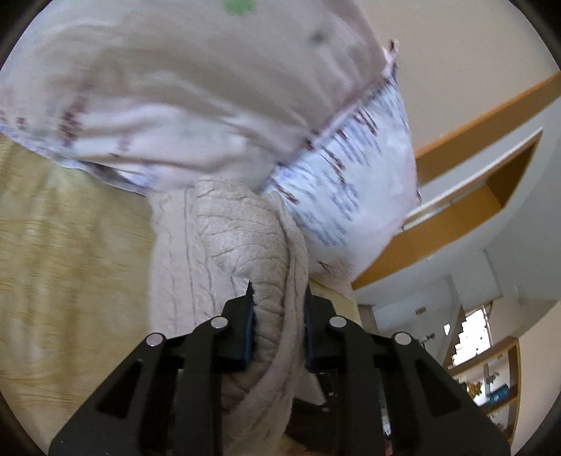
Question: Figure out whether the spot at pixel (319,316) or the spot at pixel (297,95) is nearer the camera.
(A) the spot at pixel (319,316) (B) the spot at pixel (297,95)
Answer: A

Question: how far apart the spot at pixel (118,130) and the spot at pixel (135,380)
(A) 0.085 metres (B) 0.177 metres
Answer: B

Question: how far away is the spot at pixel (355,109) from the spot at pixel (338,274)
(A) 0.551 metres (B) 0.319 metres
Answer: B

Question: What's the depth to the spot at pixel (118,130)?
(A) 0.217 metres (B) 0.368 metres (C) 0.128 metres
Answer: C

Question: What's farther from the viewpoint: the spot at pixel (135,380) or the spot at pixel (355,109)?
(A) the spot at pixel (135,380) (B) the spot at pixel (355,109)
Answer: B

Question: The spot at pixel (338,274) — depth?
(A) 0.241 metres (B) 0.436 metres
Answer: B

